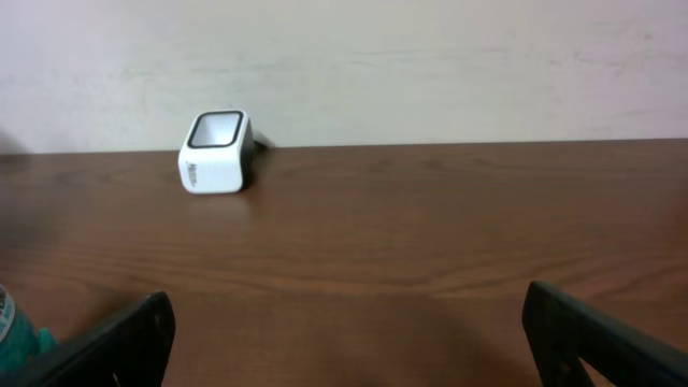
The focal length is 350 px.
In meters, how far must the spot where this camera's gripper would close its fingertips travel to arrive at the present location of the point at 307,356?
0.201

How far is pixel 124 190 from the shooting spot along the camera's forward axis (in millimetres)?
525

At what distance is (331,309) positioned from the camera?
0.310 meters

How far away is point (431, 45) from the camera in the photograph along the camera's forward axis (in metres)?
0.521

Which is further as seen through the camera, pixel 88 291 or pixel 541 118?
pixel 541 118

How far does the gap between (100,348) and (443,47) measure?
0.554 m

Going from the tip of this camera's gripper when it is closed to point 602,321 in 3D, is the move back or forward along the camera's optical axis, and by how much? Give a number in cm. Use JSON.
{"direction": "back", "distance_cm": 2.5}

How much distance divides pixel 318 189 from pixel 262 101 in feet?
0.668

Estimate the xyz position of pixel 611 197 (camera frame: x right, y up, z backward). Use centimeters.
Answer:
(33.5, -0.6, -42.8)

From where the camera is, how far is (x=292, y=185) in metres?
0.507

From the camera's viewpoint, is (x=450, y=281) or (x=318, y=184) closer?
(x=450, y=281)

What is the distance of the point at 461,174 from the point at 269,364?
14.25 inches

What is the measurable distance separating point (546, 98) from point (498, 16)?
0.152m

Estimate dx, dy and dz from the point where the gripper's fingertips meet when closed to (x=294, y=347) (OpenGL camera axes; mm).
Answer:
(-37, -90, -183)

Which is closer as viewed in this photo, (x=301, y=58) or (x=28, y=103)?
(x=301, y=58)

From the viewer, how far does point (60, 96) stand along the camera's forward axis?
610 millimetres

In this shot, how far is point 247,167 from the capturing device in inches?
20.66

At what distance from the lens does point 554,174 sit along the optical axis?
48.6 centimetres

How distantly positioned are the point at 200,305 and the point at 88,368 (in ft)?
0.920

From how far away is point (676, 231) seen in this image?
1.208ft

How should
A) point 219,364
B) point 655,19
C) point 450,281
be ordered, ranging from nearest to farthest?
point 219,364, point 450,281, point 655,19

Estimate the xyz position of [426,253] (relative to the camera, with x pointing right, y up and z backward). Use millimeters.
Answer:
(89, -64, -364)

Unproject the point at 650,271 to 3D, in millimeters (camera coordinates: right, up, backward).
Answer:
(289, -74, -322)

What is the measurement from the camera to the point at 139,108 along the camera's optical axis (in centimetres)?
61.0

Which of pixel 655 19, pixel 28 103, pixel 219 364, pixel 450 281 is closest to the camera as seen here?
pixel 219 364

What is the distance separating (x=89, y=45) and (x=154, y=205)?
1.012 feet

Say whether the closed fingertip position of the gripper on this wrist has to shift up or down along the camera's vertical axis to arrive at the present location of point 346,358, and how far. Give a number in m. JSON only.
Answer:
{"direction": "down", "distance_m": 0.093}
